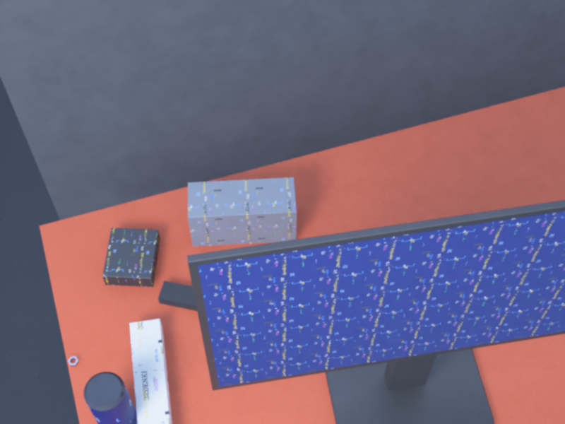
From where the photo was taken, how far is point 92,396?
110.0 centimetres

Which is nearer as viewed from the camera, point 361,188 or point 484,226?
point 484,226

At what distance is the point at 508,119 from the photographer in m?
1.508

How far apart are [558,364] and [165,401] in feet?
1.880

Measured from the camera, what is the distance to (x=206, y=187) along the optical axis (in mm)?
1326

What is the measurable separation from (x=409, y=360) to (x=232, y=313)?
0.334 meters

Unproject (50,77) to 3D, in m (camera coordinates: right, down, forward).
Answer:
(-0.418, -0.243, 1.556)

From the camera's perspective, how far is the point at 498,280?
3.137 ft

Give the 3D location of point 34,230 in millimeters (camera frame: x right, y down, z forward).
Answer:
(-666, 50, 2314)

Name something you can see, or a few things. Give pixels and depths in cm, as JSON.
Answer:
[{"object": "can", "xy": [109, 399], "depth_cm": 109.8}]

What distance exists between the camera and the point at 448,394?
123.0cm

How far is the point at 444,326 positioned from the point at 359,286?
0.183 metres

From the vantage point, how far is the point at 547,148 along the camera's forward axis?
4.836ft

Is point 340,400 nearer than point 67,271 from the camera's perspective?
Yes

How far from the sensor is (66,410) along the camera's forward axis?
204.8cm

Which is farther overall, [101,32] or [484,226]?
[101,32]

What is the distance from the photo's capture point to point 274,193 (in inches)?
51.99

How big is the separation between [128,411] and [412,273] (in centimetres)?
46.2
